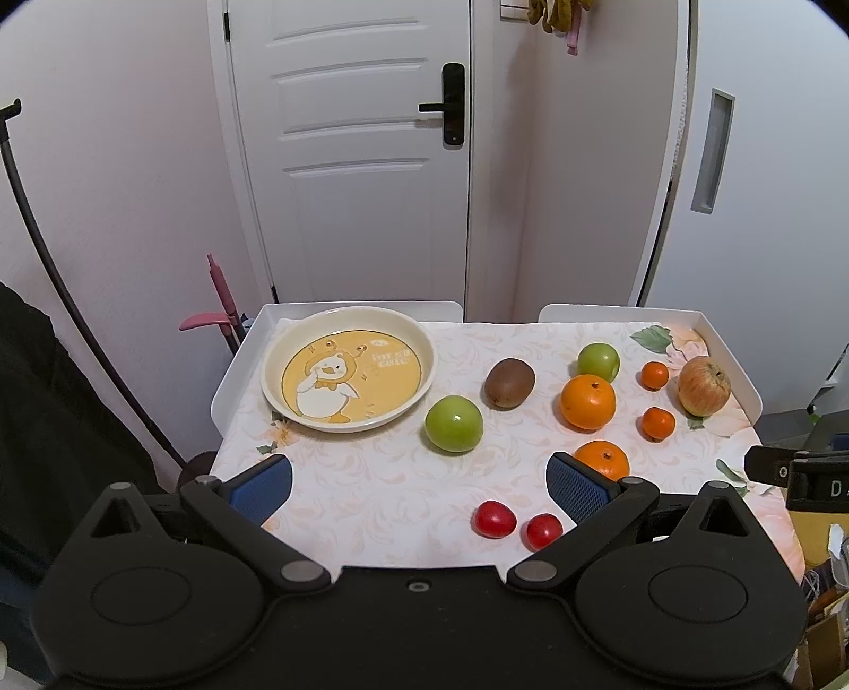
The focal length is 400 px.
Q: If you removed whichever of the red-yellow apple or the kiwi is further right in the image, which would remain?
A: The kiwi.
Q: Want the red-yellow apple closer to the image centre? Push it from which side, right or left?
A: Right.
